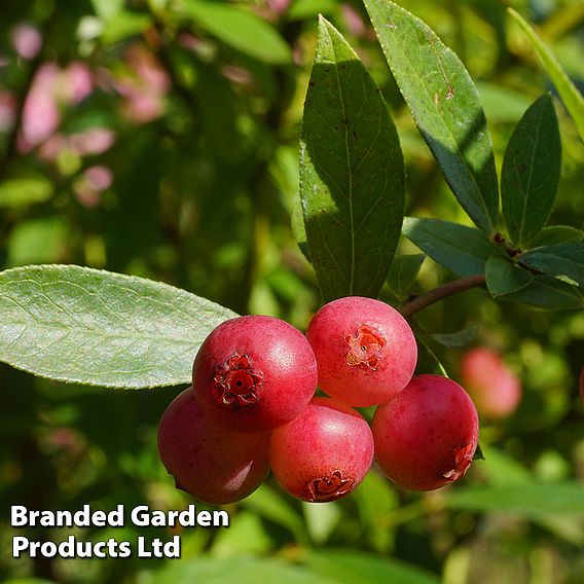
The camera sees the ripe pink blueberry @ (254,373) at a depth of 14.3 centimetres.
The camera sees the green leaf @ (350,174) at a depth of 16.2 centimetres.
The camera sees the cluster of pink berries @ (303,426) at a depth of 15.0 centimetres.
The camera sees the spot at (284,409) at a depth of 14.5 centimetres.
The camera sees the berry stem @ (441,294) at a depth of 16.0 centimetres.
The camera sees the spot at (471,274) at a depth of 16.6 centimetres.
